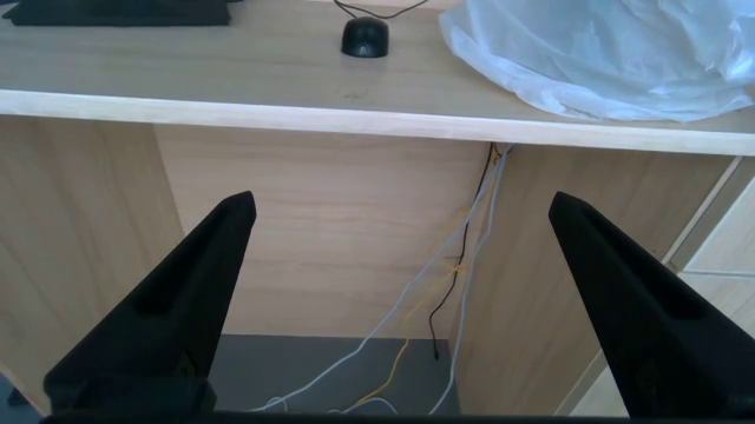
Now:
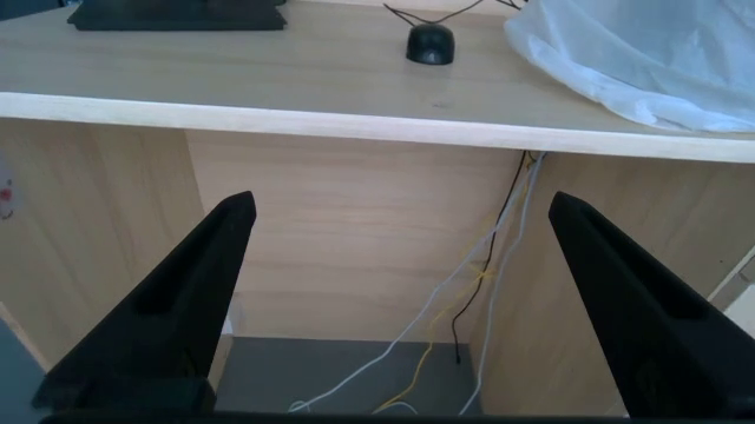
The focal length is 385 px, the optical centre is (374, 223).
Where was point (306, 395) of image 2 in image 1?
[282, 391]
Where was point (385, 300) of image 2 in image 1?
[361, 297]
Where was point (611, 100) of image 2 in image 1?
[521, 89]
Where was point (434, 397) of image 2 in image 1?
[411, 392]
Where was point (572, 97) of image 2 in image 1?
[490, 87]
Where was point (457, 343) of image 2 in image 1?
[434, 339]
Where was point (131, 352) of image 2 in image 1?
on the gripper
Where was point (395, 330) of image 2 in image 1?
[369, 326]
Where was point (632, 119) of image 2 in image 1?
[541, 108]
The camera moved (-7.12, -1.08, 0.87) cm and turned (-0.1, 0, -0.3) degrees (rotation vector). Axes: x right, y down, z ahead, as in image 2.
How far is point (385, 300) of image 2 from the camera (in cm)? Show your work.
Match in image 1: (361, 297)
Lens distortion: small
Without the rotation = (361, 297) rotated by (0.1, 0, 0.3) degrees = (361, 296)
Disparity in x = 361 - 385 = -24 px
Pixels from centre = 361 - 374 = -13 px
Depth = (focal length * move right - pixels from centre * move ahead) / disparity = (385 * (-7.12) - (-13) * 0.87) / (-24) = (-2741.2 - (-11.31)) / (-24) = -2729.89 / (-24) = 113.7 cm
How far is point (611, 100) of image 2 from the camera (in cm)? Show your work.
Match in image 1: (521, 89)
Lens distortion: small
Without the rotation = (521, 89) rotated by (0.1, 0, 0.3) degrees = (522, 89)
Disparity in x = 522 - 611 = -89 px
Pixels from centre = 522 - 374 = 148 px
Depth = (focal length * move right - pixels from centre * move ahead) / disparity = (385 * (-7.12) - 148 * 0.87) / (-89) = (-2741.2 - 128.76) / (-89) = -2869.96 / (-89) = 32.2 cm
